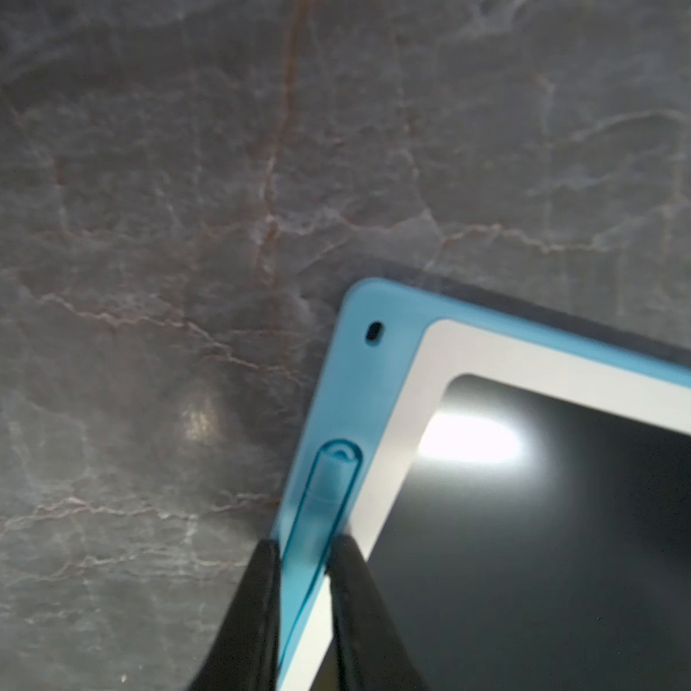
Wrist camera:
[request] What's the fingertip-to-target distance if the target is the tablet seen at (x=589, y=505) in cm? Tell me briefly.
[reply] The gap from the gripper tips to the tablet seen at (x=589, y=505) is around 6.8 centimetres.
